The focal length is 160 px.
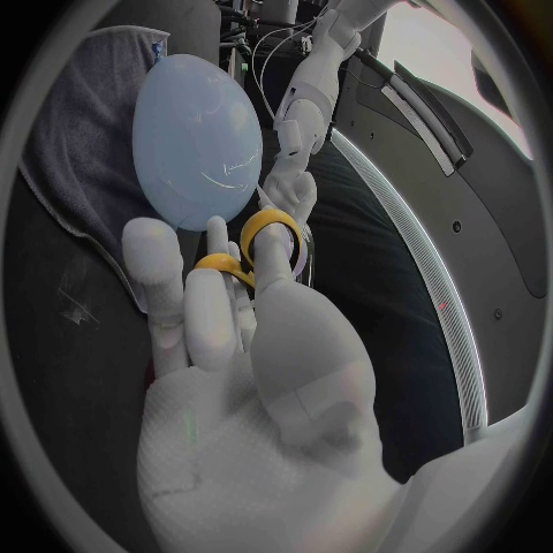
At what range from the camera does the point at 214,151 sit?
0.139m

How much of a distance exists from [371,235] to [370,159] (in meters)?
0.999

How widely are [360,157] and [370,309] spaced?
1.698 metres

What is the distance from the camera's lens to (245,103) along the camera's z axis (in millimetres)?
145

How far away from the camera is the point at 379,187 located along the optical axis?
1417mm

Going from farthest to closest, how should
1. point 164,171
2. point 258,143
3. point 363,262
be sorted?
point 363,262, point 258,143, point 164,171

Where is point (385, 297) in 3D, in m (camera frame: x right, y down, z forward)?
(0.769, 0.115, 0.893)

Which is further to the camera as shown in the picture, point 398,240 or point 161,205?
point 398,240

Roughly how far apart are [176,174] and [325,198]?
1.346 metres

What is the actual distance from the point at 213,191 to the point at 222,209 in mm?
23

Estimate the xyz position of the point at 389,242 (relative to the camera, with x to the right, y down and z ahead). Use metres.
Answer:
(1.071, -0.250, 1.168)

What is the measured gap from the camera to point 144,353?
17.9cm

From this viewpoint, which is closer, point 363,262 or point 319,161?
point 363,262

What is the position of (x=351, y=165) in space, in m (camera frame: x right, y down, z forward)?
(1.102, -1.239, 1.786)

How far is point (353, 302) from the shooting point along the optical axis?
84.8 centimetres

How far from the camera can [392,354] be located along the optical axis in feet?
2.361

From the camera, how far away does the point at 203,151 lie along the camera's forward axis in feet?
0.438

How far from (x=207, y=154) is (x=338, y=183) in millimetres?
1658

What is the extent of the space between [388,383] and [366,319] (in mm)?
330

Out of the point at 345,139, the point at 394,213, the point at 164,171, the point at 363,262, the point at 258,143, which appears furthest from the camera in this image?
the point at 345,139

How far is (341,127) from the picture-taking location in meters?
1.853

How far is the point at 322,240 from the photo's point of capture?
3.364 ft

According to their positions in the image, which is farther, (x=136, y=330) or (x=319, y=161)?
(x=319, y=161)
